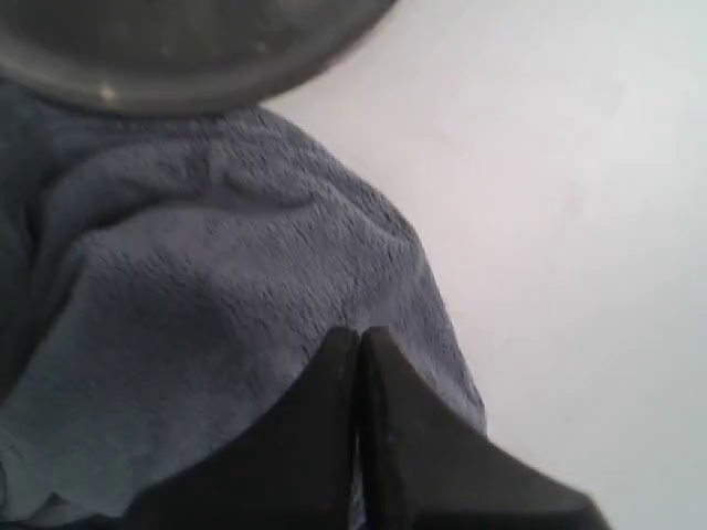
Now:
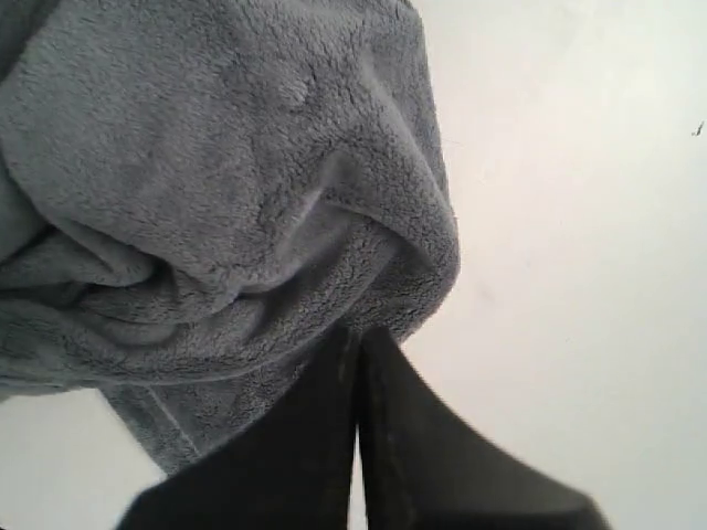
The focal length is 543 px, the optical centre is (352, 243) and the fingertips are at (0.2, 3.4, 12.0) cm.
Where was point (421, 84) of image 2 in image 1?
[424, 293]
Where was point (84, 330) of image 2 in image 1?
out of view
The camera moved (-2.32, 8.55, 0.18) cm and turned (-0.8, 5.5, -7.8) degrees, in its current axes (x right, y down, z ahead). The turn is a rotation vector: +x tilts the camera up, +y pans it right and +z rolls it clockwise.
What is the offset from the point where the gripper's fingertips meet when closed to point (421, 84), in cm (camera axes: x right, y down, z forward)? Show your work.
Same point in image 1: (424, 293)
Lens distortion: small
Without the rotation = (424, 293) rotated by (0.8, -5.5, 7.8) degrees = (365, 291)
Disparity in y = 291 − 84 = 207 px
Pixels from centre = 291 − 243 = 48 px
Depth = (focal length × move down − pixels from centre × move ahead) / disparity = (543 × 8.55 − 48 × 0.18) / 207 = (4642.65 − 8.64) / 207 = 4634.01 / 207 = 22.4 cm
Right of the camera = (x − centre x) × depth / focal length = (421 − 352) × 22.4 / 543 = 2.8 cm
Down from the camera = (y − centre y) × depth / focal length = (84 − 243) × 22.4 / 543 = -6.6 cm
Offset = (right, down, depth) − fingertips = (2.8, -6.6, 22.4) − (0.2, 3.4, 12.0) = (2.6, -10.0, 10.4) cm
If I closed now, would that point be between the fingertips? no
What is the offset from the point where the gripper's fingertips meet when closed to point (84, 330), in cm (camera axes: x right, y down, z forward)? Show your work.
Same point in image 1: out of view, so can't triangulate
Estimated depth ≈ 22.5 cm
Right of the camera = (x − centre x) × depth / focal length = (84 − 352) × 22.5 / 543 = -11.1 cm
Down from the camera = (y − centre y) × depth / focal length = (330 − 243) × 22.5 / 543 = 3.6 cm
Offset = (right, down, depth) − fingertips = (-11.1, 3.6, 22.5) − (0.2, 3.4, 12.0) = (-11.3, 0.2, 10.5) cm
If I closed now, would that point be between the fingertips? no
